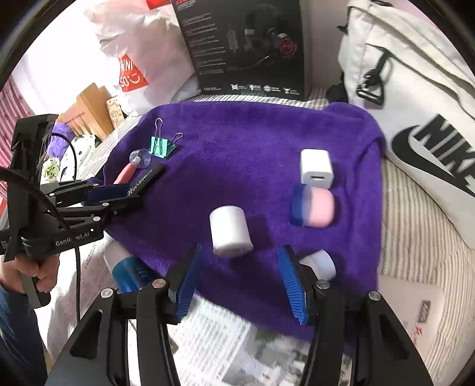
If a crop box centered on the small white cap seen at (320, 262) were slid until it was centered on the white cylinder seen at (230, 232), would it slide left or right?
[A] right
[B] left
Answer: B
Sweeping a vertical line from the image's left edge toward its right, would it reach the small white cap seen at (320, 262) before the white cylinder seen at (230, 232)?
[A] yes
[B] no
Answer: B
